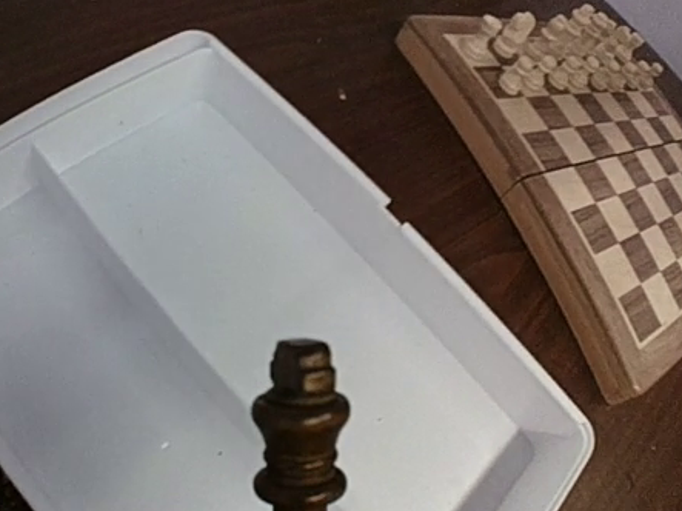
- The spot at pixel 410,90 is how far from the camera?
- 33.5 centimeters
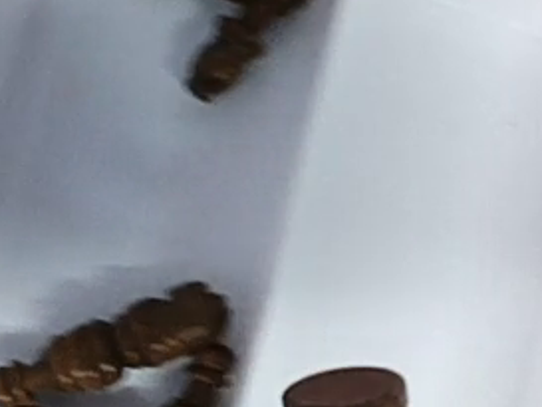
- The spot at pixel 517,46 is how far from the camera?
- 17.9 centimeters
